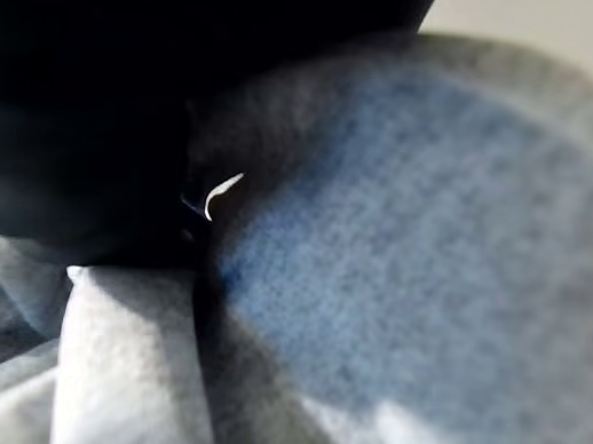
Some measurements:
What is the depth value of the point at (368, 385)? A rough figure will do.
6cm
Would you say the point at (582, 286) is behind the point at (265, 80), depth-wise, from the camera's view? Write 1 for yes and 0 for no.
0
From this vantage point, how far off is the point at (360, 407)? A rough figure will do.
6cm
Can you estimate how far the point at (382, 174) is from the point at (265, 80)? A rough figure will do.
3cm
